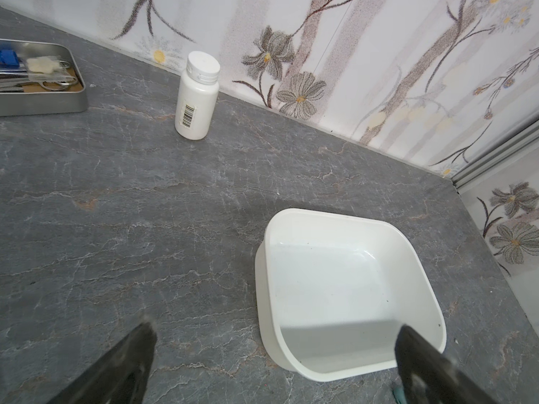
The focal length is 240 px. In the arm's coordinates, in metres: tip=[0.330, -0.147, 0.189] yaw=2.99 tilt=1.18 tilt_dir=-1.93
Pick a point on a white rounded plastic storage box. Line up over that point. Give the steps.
White rounded plastic storage box: pixel (344, 284)
Where the gripper would land: (184, 370)
Gap right in the picture ≈ 0.200 m
Gap up in the picture ≈ 0.100 m
Picture right, in the arm's axes = (cos(yaw), sin(yaw)) = (cos(2.99), sin(2.99)) = (-0.989, 0.151)
Picture up, in the arm's axes = (-sin(yaw), cos(yaw)) = (-0.151, -0.989)
Move = gap right × picture right + gap up × picture up = 0.200 × (-0.989, 0.151) + 0.100 × (-0.151, -0.989) = (-0.213, -0.069) m
Goal = tip + move = (0.330, -0.147) + (-0.213, -0.069) = (0.117, -0.216) m
Length of the move = √((-0.213)² + (-0.069)²) = 0.224 m
Already lined up (within 0.02 m)? 0.224 ≥ 0.02, so no
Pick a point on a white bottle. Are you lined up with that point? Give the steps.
White bottle: pixel (199, 87)
Where the gripper would land: (184, 370)
Gap right in the picture ≈ -0.055 m (measured in the arm's xy plane; from this camera angle, the point appears right of the landing spot)
Gap up in the picture ≈ 0.276 m
Picture right, in the arm's axes = (cos(yaw), sin(yaw)) = (cos(2.99), sin(2.99)) = (-0.989, 0.151)
Picture up, in the arm's axes = (-sin(yaw), cos(yaw)) = (-0.151, -0.989)
Move = gap right × picture right + gap up × picture up = -0.055 × (-0.989, 0.151) + 0.276 × (-0.151, -0.989) = (0.013, -0.281) m
Goal = tip + move = (0.330, -0.147) + (0.013, -0.281) = (0.343, -0.428) m
Length of the move = √(0.013² + (-0.281)²) = 0.281 m
Lined up (within 0.02 m)? 0.281 ≥ 0.02, so no
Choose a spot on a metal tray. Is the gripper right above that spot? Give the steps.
Metal tray: pixel (71, 102)
Where the gripper would land: (184, 370)
Gap right in the picture ≈ -0.191 m
Gap up in the picture ≈ 0.248 m
Picture right, in the arm's axes = (cos(yaw), sin(yaw)) = (cos(2.99), sin(2.99)) = (-0.989, 0.151)
Picture up, in the arm's axes = (-sin(yaw), cos(yaw)) = (-0.151, -0.989)
Move = gap right × picture right + gap up × picture up = -0.191 × (-0.989, 0.151) + 0.248 × (-0.151, -0.989) = (0.151, -0.274) m
Goal = tip + move = (0.330, -0.147) + (0.151, -0.274) = (0.481, -0.421) m
Length of the move = √(0.151² + (-0.274)²) = 0.313 m
Lined up (within 0.02 m)? 0.313 ≥ 0.02, so no
